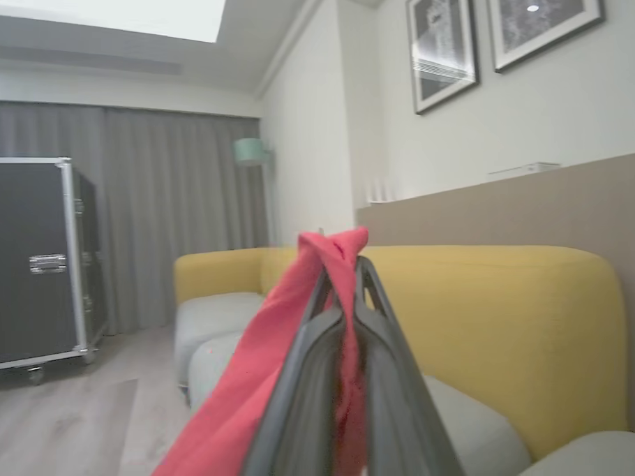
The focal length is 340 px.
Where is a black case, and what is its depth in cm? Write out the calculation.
Pixel: (6, 223)
Opposite edges: (0, 159), (19, 366)
Apparent size = sqrt((19 - 0)**2 + (366 - 159)**2) = 208 px
Physical size ~ 115.2 cm
Depth = focal length * physical size / apparent size = 340 * 115.2 / 208 = 188.3 cm
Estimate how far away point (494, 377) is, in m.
0.796
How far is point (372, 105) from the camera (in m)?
2.085
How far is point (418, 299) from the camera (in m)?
1.036
